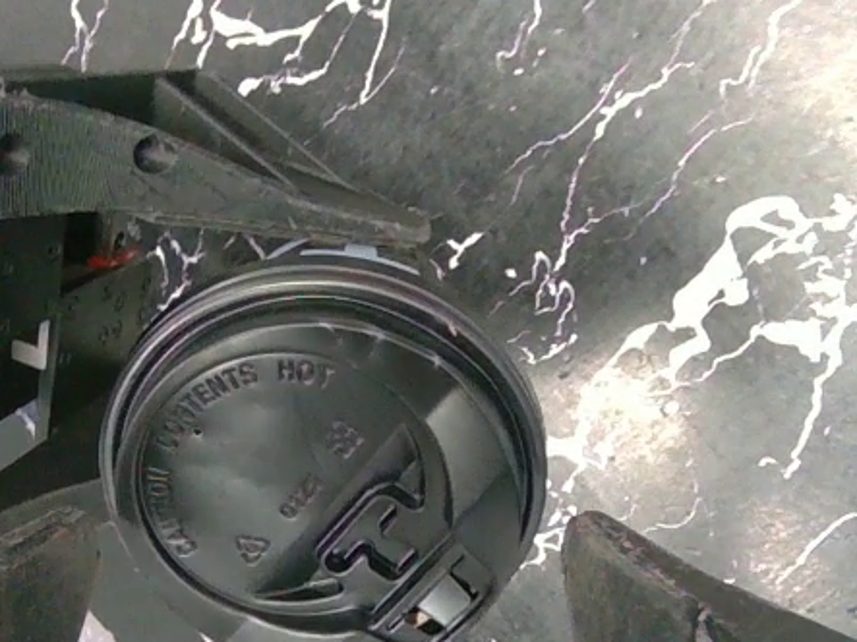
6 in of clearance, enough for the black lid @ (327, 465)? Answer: Yes
